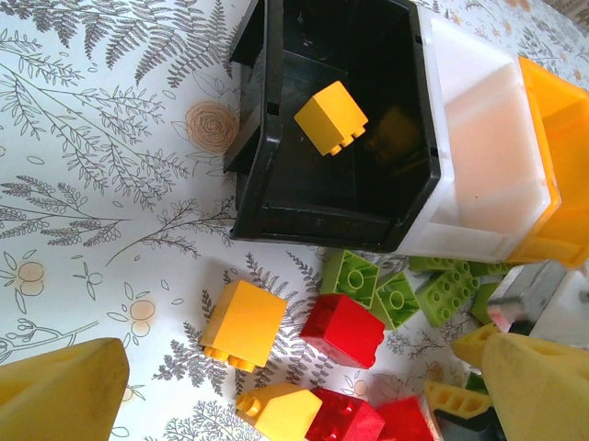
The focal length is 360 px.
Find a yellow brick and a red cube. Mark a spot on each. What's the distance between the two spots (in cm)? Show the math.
Yellow brick: at (244, 323), depth ≈ 19.3 cm
Red cube: at (342, 329), depth ≈ 22.0 cm
Difference in the image plane ≈ 5.8 cm
Depth difference = 22.0 - 19.3 = 2.7 cm
Total distance = sqrt(difference in the image plane^2 + depth difference^2) = sqrt(5.8^2 + 2.7^2) = 6.4 cm
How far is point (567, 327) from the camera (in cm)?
16.4
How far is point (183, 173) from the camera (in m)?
0.232
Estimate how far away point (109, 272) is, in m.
0.198
